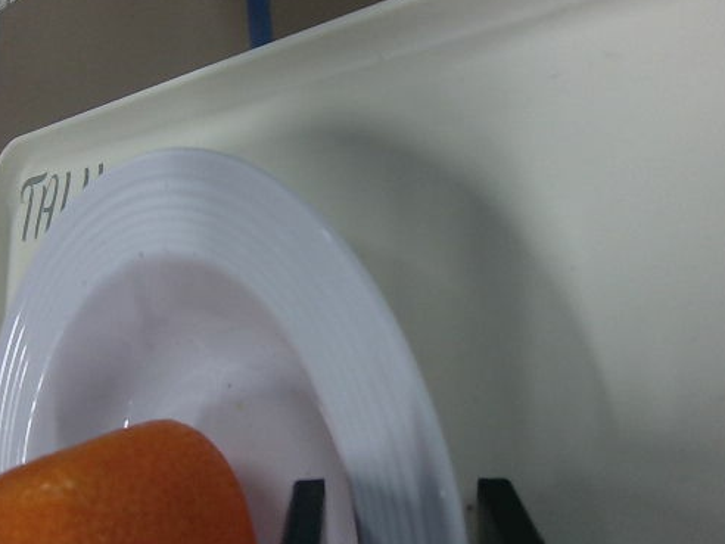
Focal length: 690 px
Tell me the distance from the viewpoint to the spot at 243,317.
(A) 12 cm
(B) 20 cm
Answer: B
How much distance separates the camera from the spot at 34,263?
(A) 14 cm
(B) 24 cm
Answer: B
So is the spot at 659,397 further from the camera than 6.7 cm, would you say?
(A) No
(B) Yes
Answer: B
From this vantage point, how far off is the spot at 156,438?
(A) 18 cm
(B) 32 cm
Answer: A
What's the camera depth reading for the spot at 610,451?
(A) 4 cm
(B) 2 cm
(C) 8 cm
(D) 15 cm
Answer: D
What distance is the spot at 584,67 from the camera at?
(A) 16 cm
(B) 31 cm
(C) 61 cm
Answer: A
How far away from the viewer does the spot at 535,381 sit?
(A) 48 cm
(B) 28 cm
(C) 16 cm
(D) 84 cm
Answer: C
